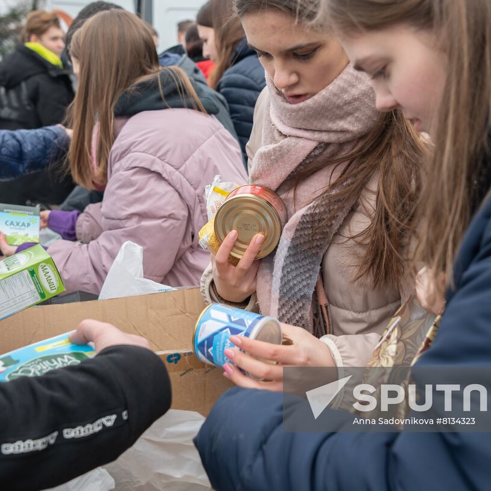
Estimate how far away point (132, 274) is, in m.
2.176
